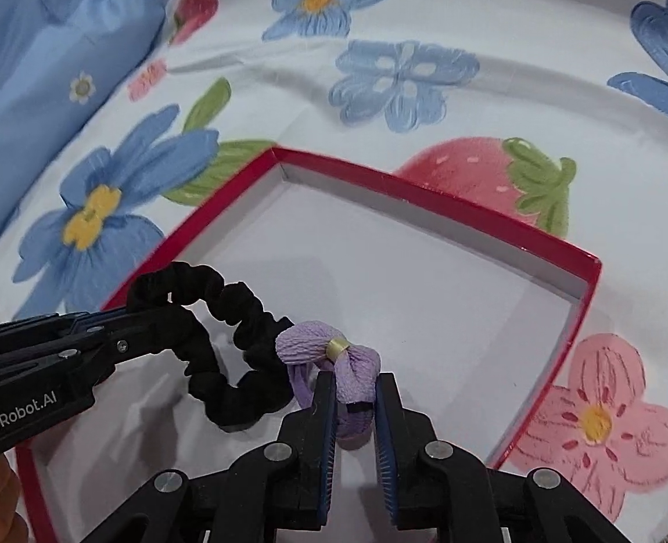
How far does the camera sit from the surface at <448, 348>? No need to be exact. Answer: 14 centimetres from the camera.
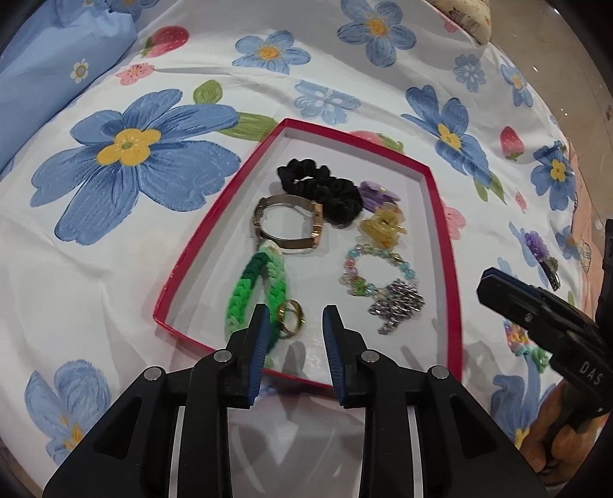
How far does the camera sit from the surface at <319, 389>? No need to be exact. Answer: 13 centimetres from the camera.
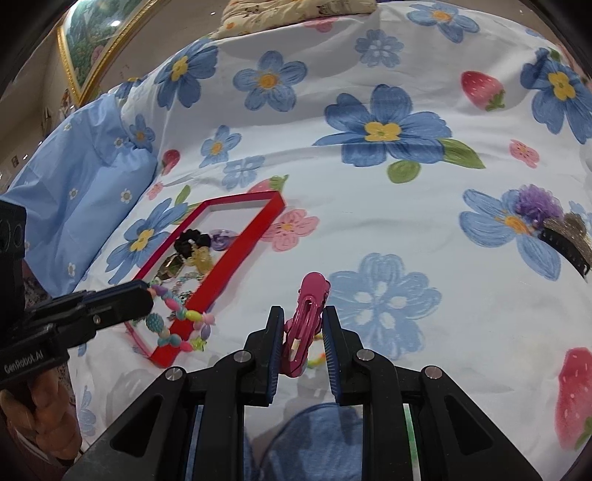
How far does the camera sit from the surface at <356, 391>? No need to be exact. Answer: 7 centimetres from the camera.
